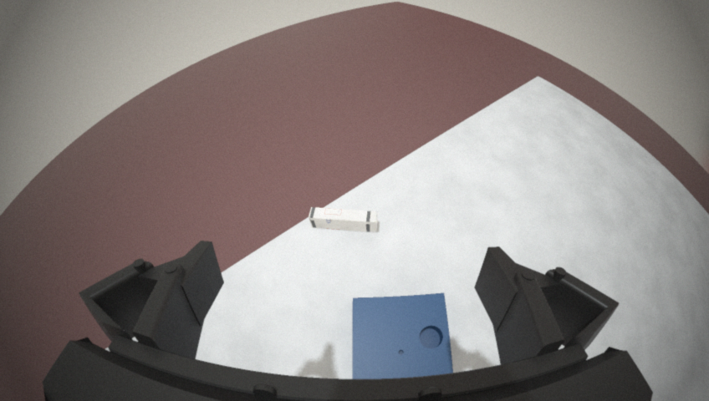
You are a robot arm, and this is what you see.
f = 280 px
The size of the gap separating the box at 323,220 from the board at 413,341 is 0.082 meters.
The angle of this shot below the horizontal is 52 deg.
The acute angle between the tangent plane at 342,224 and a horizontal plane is 89 deg.
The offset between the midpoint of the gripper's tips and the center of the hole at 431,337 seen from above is 0.061 meters.
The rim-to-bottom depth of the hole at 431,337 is 0.013 meters.
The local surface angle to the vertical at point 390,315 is 90 deg.
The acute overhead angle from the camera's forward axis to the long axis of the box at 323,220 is 78 deg.
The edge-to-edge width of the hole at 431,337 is 0.022 meters.
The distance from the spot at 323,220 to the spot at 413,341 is 0.161 meters.
